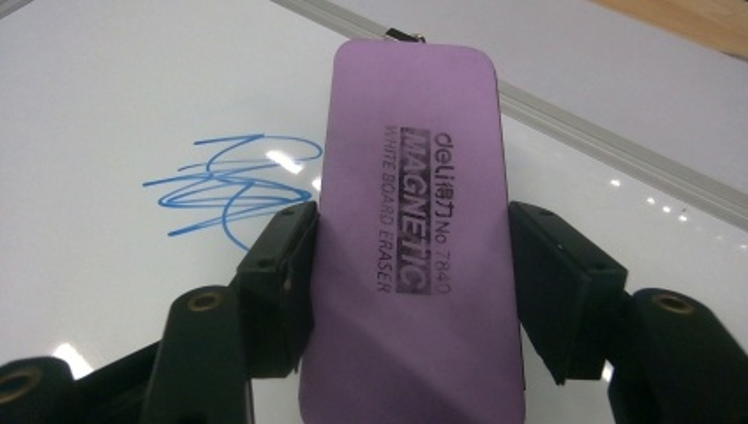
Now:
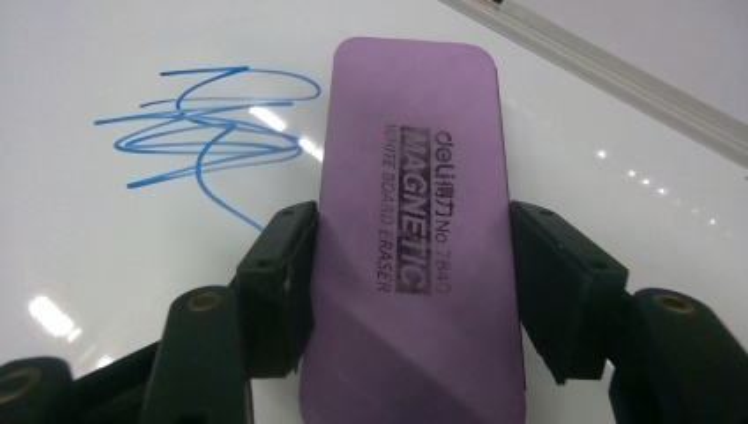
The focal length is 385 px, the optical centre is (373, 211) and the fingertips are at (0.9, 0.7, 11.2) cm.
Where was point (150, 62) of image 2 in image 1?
[185, 134]
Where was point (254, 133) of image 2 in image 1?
[269, 188]
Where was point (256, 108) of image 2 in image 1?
[271, 168]
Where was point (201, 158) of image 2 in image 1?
[227, 210]
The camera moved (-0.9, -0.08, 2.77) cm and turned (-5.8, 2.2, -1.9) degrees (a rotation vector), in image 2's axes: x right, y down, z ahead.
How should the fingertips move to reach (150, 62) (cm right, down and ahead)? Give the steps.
Match in image 1: (185, 134)
Lens distortion: small
Without the rotation = (185, 134) rotated by (5.8, -2.2, 1.9) degrees = (164, 84)
Disparity in y = 84 − 62 = 22 px
Pixels from centre = 84 − 211 = -127 px
Depth = (focal length × move down − pixels from centre × move ahead) / disparity = (385 × (-0.08) − (-127) × 2.77) / 22 = (-30.8 − (-351.79)) / 22 = 320.99 / 22 = 14.6 cm
Right of the camera = (x − centre x) × depth / focal length = (150 − 373) × 14.6 / 385 = -8.5 cm
Down from the camera = (y − centre y) × depth / focal length = (62 − 211) × 14.6 / 385 = -5.7 cm
Offset = (right, down, depth) − fingertips = (-8.5, -5.7, 14.6) − (0.9, 0.7, 11.2) = (-9.4, -6.4, 3.4) cm
Between the fingers? no
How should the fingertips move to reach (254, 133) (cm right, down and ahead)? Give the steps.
Match in image 1: (269, 188)
Lens distortion: small
Without the rotation = (269, 188) rotated by (5.8, -2.2, 1.9) degrees = (253, 144)
Disparity in y = 144 − 133 = 11 px
Pixels from centre = 144 − 211 = -67 px
Depth = (focal length × move down − pixels from centre × move ahead) / disparity = (385 × (-0.08) − (-67) × 2.77) / 11 = (-30.8 − (-185.59)) / 11 = 154.79 / 11 = 14.1 cm
Right of the camera = (x − centre x) × depth / focal length = (254 − 373) × 14.1 / 385 = -4.4 cm
Down from the camera = (y − centre y) × depth / focal length = (133 − 211) × 14.1 / 385 = -2.9 cm
Offset = (right, down, depth) − fingertips = (-4.4, -2.9, 14.1) − (0.9, 0.7, 11.2) = (-5.3, -3.6, 2.9) cm
Between the fingers? no
